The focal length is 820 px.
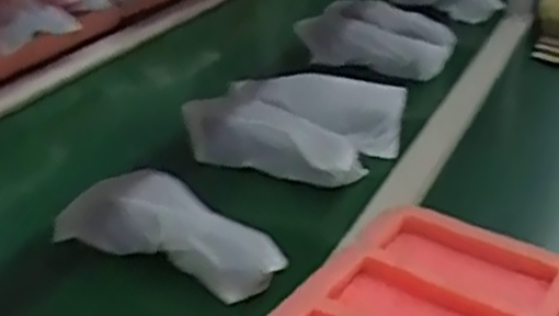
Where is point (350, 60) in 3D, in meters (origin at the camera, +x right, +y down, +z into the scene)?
(0.091, -0.125, 1.056)

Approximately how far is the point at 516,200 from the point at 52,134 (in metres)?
0.785

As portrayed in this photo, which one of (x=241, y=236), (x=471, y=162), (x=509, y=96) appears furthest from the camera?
(x=471, y=162)

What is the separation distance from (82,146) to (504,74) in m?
0.594

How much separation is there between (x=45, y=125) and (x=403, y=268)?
0.581 metres

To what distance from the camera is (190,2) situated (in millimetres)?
1234

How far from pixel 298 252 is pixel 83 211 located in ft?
0.805

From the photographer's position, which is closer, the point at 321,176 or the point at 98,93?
the point at 321,176

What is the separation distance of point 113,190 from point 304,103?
246mm

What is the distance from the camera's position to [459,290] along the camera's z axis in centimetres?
62.5

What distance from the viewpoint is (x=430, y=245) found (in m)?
0.687

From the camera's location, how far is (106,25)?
103.4 centimetres

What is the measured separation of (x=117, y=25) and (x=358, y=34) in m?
0.305

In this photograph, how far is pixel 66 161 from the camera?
3.563ft

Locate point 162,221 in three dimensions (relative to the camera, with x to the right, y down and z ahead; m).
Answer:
(-0.091, 0.049, 0.651)

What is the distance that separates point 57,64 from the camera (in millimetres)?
1006

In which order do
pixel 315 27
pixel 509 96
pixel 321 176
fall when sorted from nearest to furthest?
pixel 321 176
pixel 315 27
pixel 509 96

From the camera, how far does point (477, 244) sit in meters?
0.682

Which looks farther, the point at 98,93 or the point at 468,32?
the point at 468,32

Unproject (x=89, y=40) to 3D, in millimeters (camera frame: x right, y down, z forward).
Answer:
(-230, -144, 1026)

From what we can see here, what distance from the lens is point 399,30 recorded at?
3.569 ft

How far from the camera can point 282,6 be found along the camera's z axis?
1.397 meters

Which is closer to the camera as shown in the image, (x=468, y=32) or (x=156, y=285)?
(x=156, y=285)
